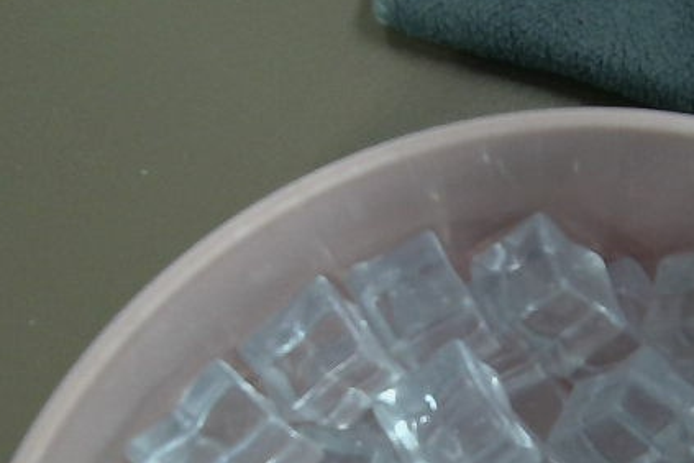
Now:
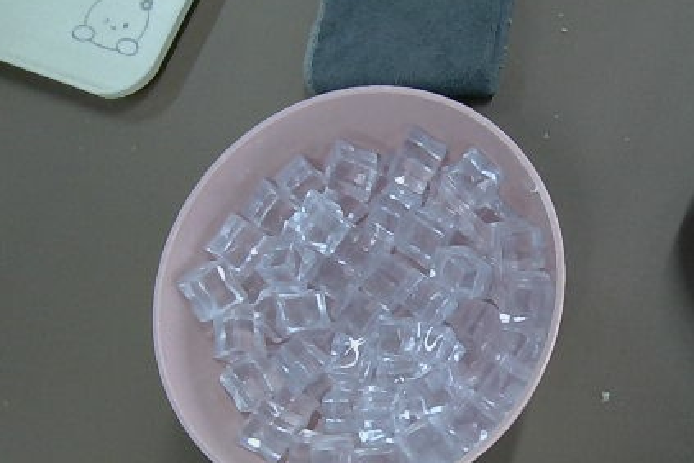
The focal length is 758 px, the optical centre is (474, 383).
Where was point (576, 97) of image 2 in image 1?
out of view
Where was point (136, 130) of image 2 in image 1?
out of view
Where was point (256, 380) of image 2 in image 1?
out of view
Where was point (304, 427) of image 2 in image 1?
out of view
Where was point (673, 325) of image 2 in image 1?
out of view
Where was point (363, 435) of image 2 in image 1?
out of view
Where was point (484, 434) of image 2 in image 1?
out of view
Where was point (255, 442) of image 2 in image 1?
out of view
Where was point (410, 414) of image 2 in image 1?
out of view
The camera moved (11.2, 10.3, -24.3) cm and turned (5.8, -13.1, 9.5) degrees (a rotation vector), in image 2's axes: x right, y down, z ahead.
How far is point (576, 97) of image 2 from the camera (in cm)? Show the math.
Same point in image 1: out of view, so can't triangulate
Depth: about 44.2 cm
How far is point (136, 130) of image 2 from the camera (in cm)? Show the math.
Same point in image 1: out of view, so can't triangulate
Depth: about 50.8 cm
